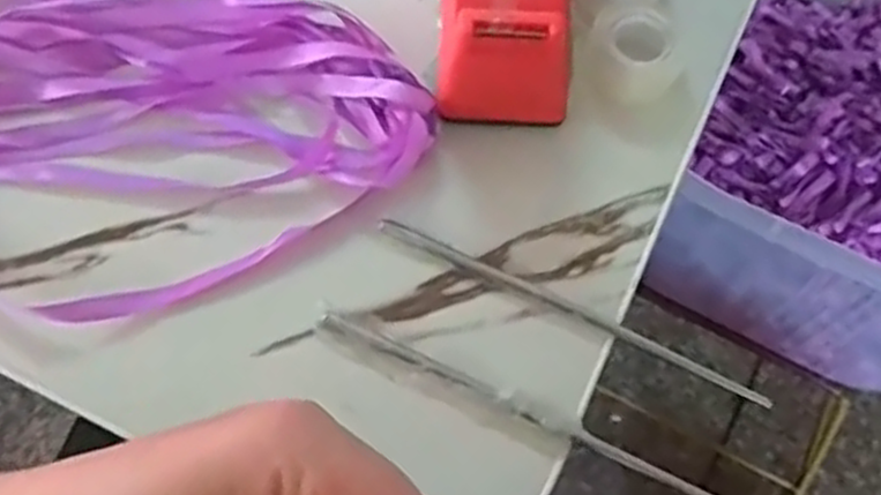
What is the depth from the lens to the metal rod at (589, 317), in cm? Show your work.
Edges: (380, 224), (771, 406)
Actual span across the view ≈ 19.0 cm
Apparent span = √((771 − 380)² + (406 − 224)²) = 431 px
Focal length ≈ 850 px
Distance from the camera = focal length × actual span / apparent span = 850 × 19.0 / 431 = 37.5 cm
